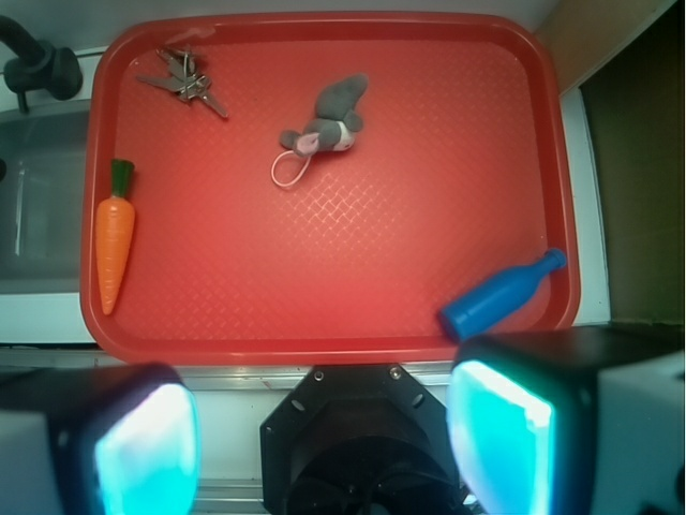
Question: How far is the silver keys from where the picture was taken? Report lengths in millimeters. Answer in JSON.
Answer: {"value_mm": 312}

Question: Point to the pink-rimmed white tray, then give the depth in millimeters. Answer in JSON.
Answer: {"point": null, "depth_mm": null}

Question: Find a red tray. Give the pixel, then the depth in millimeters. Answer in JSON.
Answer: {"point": [322, 349], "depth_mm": 286}

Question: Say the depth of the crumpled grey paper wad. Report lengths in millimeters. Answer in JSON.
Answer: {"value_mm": null}

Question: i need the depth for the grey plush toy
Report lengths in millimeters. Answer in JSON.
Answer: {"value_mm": 296}

